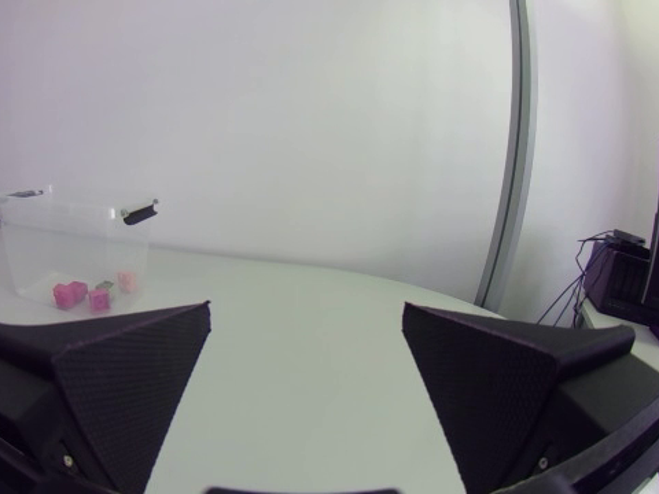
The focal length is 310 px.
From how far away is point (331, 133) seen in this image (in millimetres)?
746

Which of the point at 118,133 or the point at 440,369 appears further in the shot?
the point at 118,133

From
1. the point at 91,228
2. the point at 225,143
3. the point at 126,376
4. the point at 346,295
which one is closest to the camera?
the point at 126,376

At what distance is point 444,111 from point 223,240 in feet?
2.30

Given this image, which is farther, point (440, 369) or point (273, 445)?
point (273, 445)

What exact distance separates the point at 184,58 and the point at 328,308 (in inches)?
27.36

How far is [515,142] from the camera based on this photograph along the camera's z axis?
607 millimetres

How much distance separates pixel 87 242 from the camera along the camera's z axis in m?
0.32

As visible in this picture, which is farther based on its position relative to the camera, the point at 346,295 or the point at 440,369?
the point at 346,295

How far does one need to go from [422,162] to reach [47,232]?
0.85 m

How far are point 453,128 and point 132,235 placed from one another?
0.83 m

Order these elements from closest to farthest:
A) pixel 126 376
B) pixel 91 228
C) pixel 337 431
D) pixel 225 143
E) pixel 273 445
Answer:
pixel 126 376, pixel 273 445, pixel 337 431, pixel 91 228, pixel 225 143

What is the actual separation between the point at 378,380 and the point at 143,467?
35.2 centimetres

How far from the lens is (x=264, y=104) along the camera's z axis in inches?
27.49

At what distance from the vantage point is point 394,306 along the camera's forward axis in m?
0.61

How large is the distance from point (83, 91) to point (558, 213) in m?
1.63

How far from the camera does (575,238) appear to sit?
39.80 inches

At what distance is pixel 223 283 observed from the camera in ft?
1.95

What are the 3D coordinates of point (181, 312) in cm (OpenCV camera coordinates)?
(-4.6, 2.1, 9.0)

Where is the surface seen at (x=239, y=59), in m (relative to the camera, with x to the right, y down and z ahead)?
(-0.219, -0.466, 0.654)

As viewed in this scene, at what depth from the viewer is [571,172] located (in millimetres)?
925

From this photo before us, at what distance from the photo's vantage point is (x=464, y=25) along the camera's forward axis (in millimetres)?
716

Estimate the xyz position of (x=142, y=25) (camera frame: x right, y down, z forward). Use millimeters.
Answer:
(-497, -595, 567)
